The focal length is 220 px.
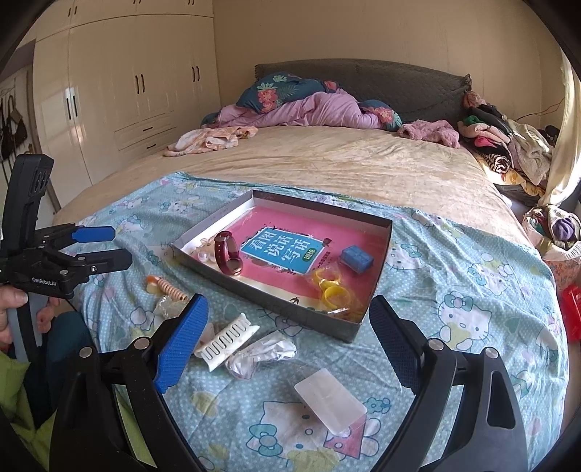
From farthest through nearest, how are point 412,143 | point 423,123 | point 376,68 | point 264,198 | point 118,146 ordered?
1. point 118,146
2. point 376,68
3. point 423,123
4. point 412,143
5. point 264,198

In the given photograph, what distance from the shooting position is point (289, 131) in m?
1.265

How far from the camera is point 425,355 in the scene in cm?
6.5

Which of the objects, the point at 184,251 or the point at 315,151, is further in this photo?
the point at 315,151

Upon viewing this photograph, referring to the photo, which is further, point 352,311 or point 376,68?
point 376,68

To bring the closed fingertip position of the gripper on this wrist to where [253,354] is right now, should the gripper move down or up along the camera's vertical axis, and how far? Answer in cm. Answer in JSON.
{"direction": "down", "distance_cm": 8.2}

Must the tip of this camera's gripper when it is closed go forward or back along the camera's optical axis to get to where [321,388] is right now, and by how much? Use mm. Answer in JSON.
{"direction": "forward", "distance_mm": 53}

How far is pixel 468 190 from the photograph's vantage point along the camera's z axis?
56.4 cm

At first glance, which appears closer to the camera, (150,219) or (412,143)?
(150,219)

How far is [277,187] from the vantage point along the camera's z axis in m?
0.563

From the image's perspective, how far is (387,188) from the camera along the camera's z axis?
557 mm

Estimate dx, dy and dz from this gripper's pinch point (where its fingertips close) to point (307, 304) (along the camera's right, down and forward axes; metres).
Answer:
(0.022, 0.047, 0.143)

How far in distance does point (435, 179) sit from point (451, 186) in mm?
63

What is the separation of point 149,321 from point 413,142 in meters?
1.382

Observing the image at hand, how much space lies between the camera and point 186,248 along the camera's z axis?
1.173 ft

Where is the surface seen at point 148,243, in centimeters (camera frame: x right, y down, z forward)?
(-29.0, 1.1, 39.5)

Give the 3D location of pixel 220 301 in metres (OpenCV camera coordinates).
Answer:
(-0.091, 0.084, 0.279)

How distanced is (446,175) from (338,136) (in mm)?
633

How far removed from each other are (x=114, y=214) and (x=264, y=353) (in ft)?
1.999

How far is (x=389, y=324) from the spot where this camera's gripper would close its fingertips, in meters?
0.060

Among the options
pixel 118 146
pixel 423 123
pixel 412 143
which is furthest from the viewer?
pixel 118 146

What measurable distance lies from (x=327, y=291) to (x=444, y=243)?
0.878 feet

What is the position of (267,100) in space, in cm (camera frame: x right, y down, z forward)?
(-14.3, -92.9, 129.2)

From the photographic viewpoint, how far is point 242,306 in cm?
27.3

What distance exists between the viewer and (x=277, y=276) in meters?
0.317

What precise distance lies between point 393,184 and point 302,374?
0.555m

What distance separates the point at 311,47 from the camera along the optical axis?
1.690 metres
